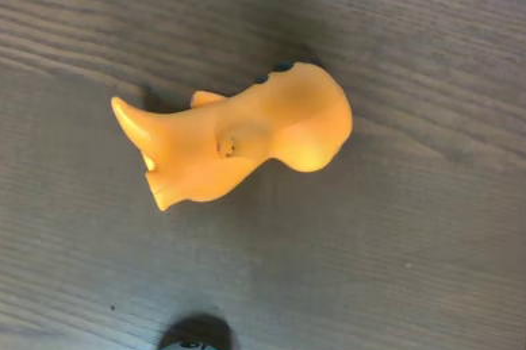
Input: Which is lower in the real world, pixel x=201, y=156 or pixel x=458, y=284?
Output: pixel x=458, y=284
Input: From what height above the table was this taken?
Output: 31.5 cm
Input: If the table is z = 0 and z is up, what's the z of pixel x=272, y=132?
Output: 5.9 cm
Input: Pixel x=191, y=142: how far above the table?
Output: 6.0 cm
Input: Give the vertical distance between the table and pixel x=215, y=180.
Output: 5.3 cm
